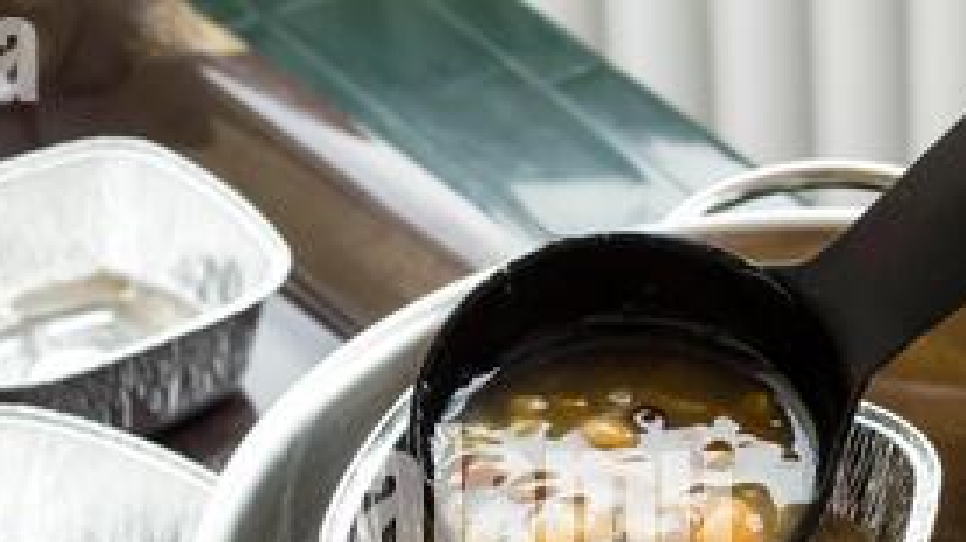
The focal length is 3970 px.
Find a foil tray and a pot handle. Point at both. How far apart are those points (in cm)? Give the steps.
Foil tray: pixel (859, 498), depth ≈ 95.4 cm
Pot handle: pixel (785, 187), depth ≈ 105.0 cm
Difference in the image plane ≈ 8.5 cm
Depth difference = 105.0 − 95.4 = 9.6 cm
Distance = √(difference in the image plane² + depth difference²) = √(8.5² + 9.6²) = 12.8 cm
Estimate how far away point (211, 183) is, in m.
1.290
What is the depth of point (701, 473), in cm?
95.7
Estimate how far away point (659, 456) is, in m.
0.960
